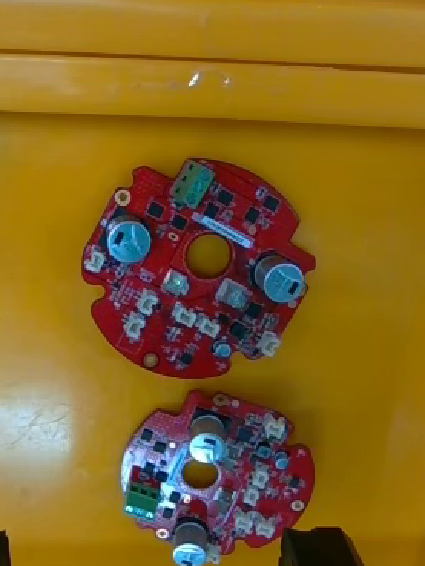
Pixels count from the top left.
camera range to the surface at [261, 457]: 287 millimeters
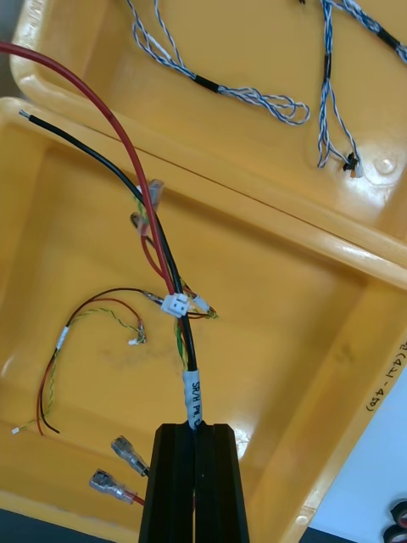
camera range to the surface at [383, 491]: 362 millimeters
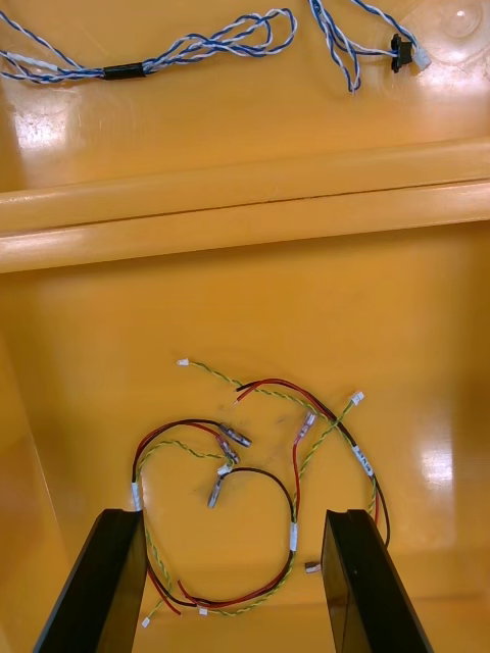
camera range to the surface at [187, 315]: 233 millimeters
